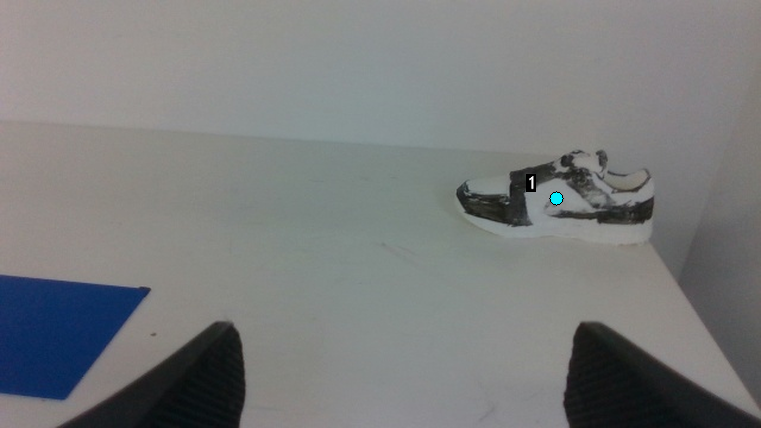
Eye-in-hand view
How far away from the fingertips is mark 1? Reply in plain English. My estimate: 365 millimeters.
